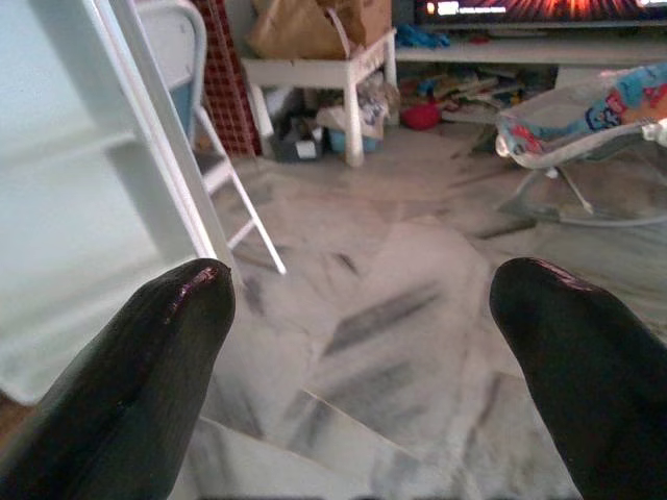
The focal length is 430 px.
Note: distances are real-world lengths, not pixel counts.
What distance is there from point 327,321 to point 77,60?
2.446ft

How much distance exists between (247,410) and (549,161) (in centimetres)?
99.3

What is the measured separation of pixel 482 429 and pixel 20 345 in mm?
807

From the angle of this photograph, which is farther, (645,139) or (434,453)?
(645,139)

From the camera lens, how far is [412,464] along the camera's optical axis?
0.80 m

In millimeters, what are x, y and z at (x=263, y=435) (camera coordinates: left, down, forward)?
(159, 377, 865)

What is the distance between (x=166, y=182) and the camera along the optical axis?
0.59 meters

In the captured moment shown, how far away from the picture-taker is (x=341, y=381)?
3.065 ft

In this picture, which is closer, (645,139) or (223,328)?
(223,328)

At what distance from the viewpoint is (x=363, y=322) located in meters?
1.05

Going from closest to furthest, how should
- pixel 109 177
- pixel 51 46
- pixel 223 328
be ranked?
1. pixel 223 328
2. pixel 51 46
3. pixel 109 177

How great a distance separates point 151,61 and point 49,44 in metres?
0.11

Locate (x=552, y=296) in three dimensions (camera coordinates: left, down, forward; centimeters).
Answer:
(-4.0, 0.8, 8.0)

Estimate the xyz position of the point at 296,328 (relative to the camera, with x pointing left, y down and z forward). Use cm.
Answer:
(10.9, 19.0, 105.4)

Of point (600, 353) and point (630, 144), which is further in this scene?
point (630, 144)

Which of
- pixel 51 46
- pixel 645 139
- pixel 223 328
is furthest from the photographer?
pixel 645 139

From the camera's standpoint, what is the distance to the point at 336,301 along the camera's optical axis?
1111mm

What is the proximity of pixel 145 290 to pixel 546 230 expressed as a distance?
1.31 metres

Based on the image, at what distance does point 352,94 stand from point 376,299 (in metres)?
0.78

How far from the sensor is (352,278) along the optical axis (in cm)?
116.9

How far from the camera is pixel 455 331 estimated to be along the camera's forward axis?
1.00m

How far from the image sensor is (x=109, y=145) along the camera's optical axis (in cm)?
55.8

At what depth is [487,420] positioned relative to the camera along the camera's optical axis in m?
0.84
